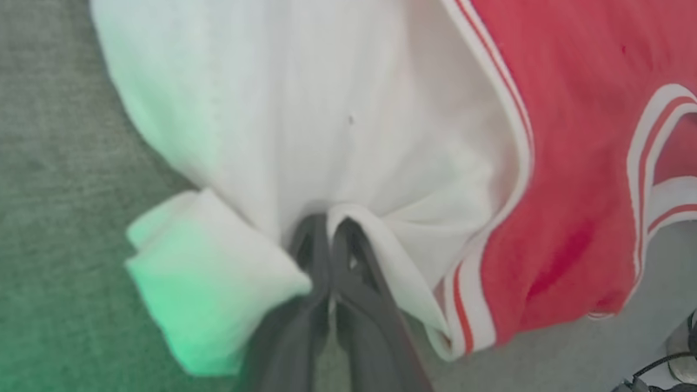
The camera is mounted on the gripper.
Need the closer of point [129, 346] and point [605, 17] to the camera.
point [129, 346]
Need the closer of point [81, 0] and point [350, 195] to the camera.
point [81, 0]
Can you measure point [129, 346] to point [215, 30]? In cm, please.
roughly 6 centimeters
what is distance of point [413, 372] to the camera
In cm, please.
roughly 6 centimeters
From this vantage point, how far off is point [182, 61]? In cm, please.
roughly 7 centimeters
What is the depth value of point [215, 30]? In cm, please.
roughly 7 centimeters
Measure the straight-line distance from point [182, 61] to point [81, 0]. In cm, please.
roughly 2 centimeters
